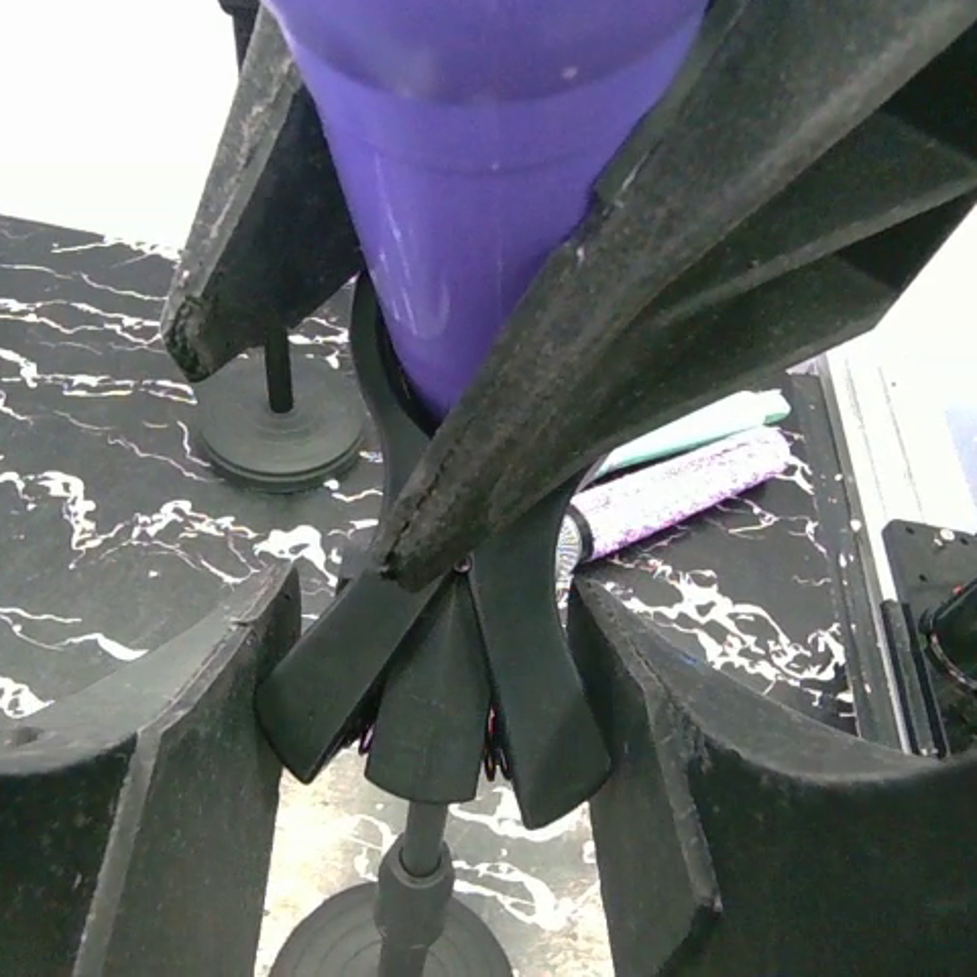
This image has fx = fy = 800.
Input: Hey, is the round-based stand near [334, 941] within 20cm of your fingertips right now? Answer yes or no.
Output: No.
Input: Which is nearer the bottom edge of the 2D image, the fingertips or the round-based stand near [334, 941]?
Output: The round-based stand near [334, 941].
